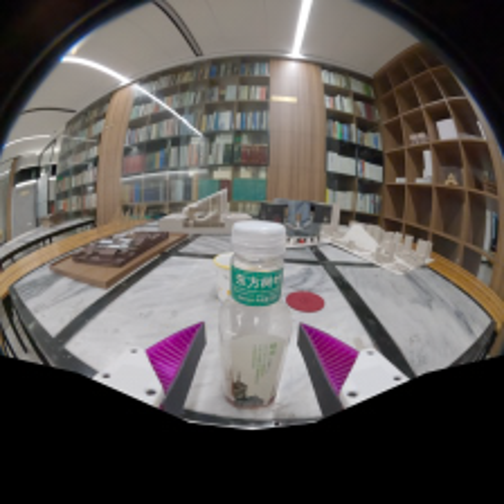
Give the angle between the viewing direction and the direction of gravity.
73 degrees
